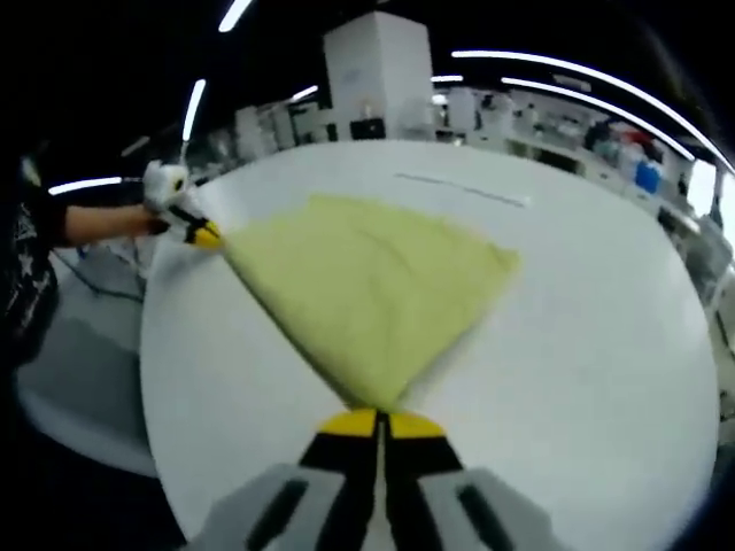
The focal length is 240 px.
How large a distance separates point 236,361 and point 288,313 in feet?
0.197

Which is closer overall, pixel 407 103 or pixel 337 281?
pixel 337 281

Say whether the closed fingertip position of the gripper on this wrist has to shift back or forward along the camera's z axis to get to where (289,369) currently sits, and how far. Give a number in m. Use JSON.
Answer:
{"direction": "forward", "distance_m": 0.028}

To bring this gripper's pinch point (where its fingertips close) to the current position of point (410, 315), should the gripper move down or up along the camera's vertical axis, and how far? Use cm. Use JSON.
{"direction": "up", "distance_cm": 4.3}

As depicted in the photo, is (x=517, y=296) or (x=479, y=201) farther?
(x=479, y=201)

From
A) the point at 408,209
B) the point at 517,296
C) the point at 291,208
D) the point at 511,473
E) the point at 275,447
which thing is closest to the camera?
the point at 511,473

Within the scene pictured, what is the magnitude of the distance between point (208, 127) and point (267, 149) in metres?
1.622

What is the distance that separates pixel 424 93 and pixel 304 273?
11.264 ft

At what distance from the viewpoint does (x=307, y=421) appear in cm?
12.6

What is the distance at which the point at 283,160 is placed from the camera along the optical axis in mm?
1044

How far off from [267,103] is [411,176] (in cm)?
599.7

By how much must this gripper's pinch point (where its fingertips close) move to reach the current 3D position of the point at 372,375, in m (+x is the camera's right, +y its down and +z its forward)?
(-0.013, -0.011, 0.001)

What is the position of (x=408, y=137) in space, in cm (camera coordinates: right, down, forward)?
(38.0, -190.9, 242.2)

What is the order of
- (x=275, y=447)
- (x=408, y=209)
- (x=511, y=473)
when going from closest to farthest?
(x=511, y=473), (x=275, y=447), (x=408, y=209)

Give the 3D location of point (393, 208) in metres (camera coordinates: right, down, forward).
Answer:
(0.024, -0.125, 0.328)

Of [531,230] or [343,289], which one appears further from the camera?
[531,230]

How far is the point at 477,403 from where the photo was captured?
4.89 inches

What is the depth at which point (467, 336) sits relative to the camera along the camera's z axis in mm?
161

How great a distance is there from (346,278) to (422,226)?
0.125m

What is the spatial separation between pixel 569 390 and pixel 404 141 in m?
1.197

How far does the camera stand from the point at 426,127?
83.25 inches

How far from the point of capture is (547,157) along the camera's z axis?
82.47 inches

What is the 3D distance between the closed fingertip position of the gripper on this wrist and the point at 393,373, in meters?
0.013

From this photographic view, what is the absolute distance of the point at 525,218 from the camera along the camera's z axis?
0.295 meters

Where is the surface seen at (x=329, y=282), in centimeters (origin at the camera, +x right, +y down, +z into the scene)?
(-4.2, -1.2, 21.0)

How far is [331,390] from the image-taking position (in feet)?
0.461

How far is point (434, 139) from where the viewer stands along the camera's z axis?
7.936 feet
